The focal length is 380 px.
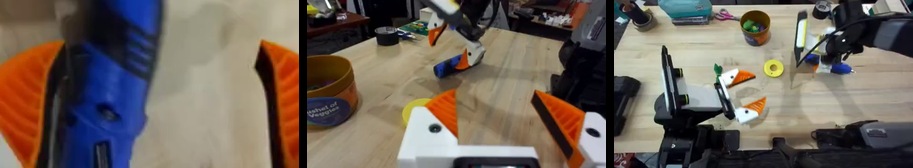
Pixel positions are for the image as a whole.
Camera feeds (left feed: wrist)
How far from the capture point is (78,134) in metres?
0.235

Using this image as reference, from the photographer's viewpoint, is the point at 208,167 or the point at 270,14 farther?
the point at 208,167

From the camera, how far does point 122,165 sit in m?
0.248

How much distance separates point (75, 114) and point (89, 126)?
11 millimetres

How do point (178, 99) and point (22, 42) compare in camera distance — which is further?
point (178, 99)

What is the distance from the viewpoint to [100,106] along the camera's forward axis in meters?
0.224

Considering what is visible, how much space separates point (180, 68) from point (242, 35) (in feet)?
0.176

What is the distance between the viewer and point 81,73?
0.218 m

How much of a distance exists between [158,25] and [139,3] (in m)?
0.025

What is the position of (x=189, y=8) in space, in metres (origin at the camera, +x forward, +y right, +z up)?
(0.253, 0.027, 0.050)

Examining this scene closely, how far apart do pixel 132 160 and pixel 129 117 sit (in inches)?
3.66

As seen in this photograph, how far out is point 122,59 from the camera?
0.209 meters

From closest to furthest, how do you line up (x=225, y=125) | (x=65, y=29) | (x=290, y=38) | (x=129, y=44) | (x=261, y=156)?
1. (x=129, y=44)
2. (x=65, y=29)
3. (x=290, y=38)
4. (x=225, y=125)
5. (x=261, y=156)

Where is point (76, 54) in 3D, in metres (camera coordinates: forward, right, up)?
(0.221, -0.042, 0.017)

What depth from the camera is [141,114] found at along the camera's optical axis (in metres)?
0.242

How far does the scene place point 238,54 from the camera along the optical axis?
11.61 inches

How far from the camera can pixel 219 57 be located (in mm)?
289

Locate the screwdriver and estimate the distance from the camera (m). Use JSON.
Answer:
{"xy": [115, 46], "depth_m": 0.205}
